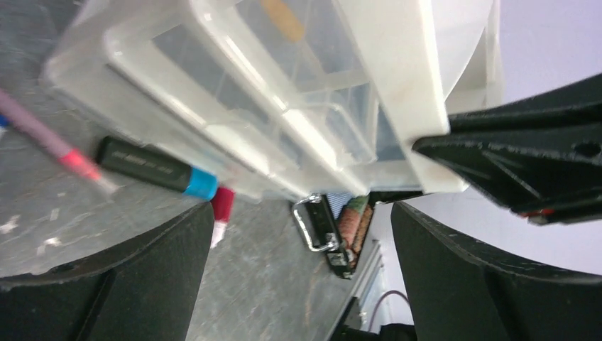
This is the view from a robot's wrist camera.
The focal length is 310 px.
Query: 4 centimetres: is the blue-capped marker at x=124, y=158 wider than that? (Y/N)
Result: N.
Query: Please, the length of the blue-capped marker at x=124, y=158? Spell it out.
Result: Ten centimetres.
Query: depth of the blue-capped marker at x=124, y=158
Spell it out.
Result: Twenty-three centimetres.
